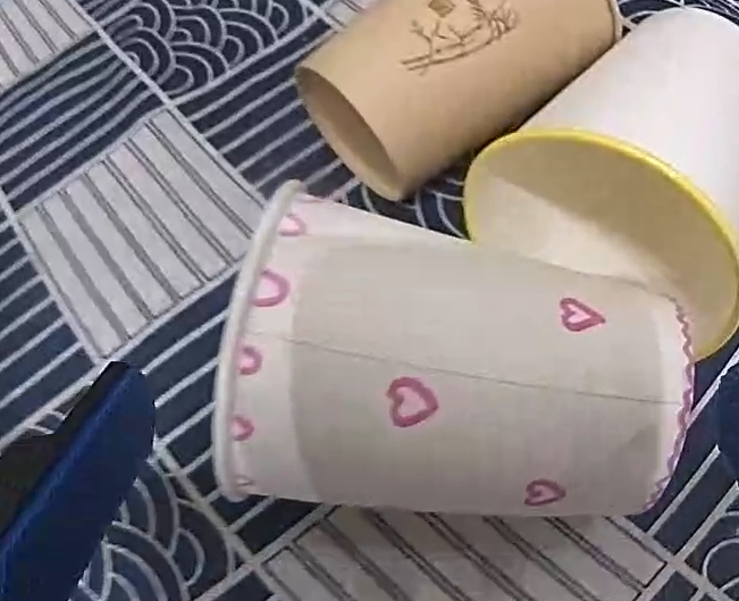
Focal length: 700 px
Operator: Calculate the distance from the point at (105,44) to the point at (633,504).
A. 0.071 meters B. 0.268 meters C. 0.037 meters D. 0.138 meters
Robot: B
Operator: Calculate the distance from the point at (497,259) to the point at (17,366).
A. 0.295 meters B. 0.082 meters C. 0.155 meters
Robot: C
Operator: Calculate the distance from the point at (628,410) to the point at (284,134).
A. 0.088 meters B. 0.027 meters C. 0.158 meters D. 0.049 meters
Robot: C
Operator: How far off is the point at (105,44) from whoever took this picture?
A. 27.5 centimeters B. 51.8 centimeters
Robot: A
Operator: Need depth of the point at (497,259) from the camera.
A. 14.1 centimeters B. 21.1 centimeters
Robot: A
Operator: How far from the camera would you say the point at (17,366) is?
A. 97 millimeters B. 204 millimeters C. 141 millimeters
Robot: B
